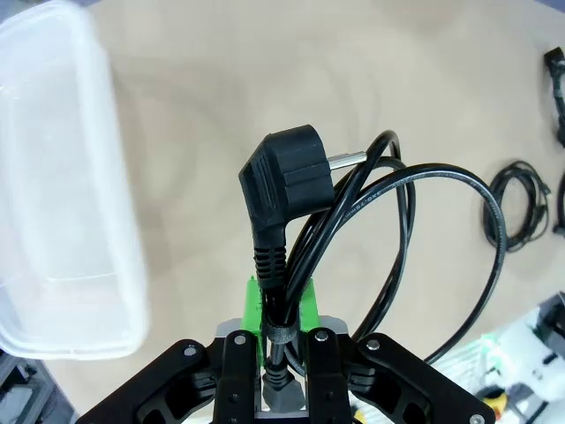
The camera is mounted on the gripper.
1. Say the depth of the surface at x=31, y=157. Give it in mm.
Estimated at 292 millimeters.
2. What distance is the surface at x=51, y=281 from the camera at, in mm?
It's about 336 millimeters away.
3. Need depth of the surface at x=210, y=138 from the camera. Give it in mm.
Roughly 335 millimeters.
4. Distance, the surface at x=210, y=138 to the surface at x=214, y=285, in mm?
Approximately 174 millimeters.
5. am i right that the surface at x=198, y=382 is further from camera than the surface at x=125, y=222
No
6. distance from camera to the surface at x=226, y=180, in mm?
It's 349 millimeters away.
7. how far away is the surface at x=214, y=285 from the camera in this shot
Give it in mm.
378 millimeters from the camera.
